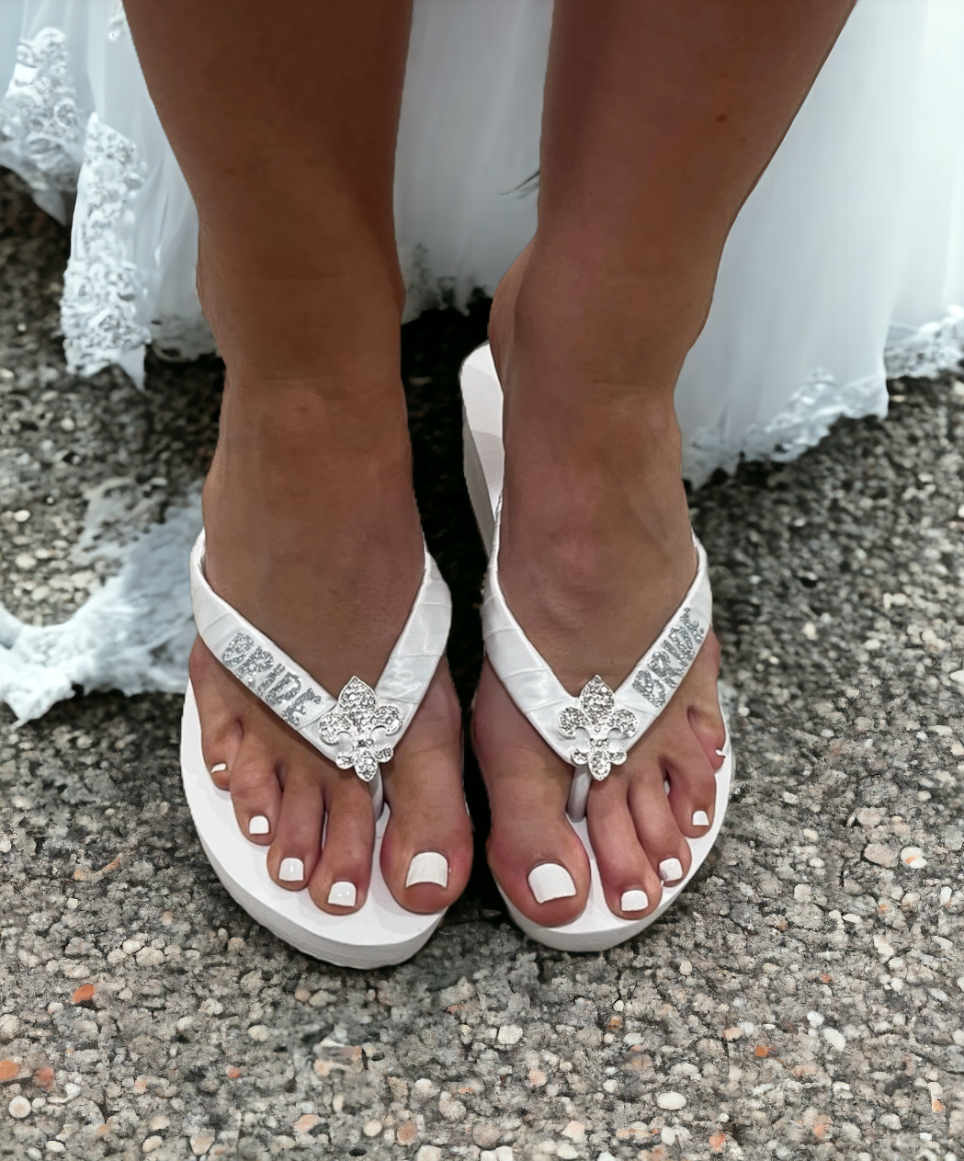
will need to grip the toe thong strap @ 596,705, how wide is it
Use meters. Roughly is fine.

0.06 m

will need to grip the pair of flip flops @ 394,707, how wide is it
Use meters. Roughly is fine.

0.20 m

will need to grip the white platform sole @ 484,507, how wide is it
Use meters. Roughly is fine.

0.11 m

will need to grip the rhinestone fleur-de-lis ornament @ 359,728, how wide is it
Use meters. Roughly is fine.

0.03 m

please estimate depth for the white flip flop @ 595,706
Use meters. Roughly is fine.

0.57 m

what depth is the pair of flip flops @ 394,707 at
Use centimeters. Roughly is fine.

57 cm

